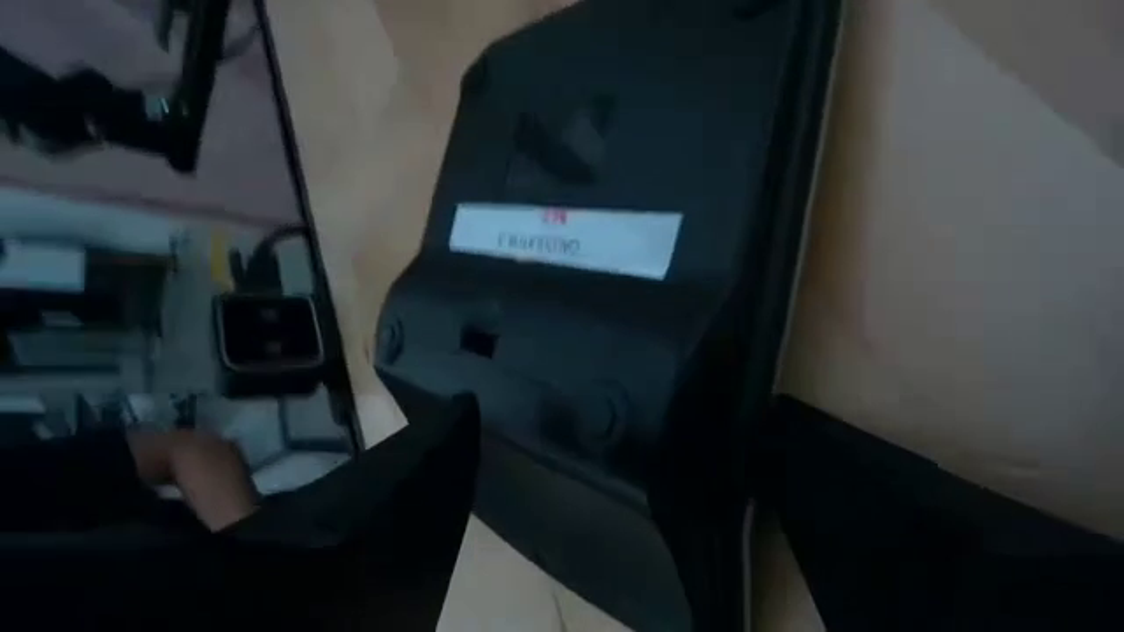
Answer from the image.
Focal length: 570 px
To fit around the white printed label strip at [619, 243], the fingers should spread 0.012 m.
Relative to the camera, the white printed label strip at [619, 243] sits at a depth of 0.107 m.
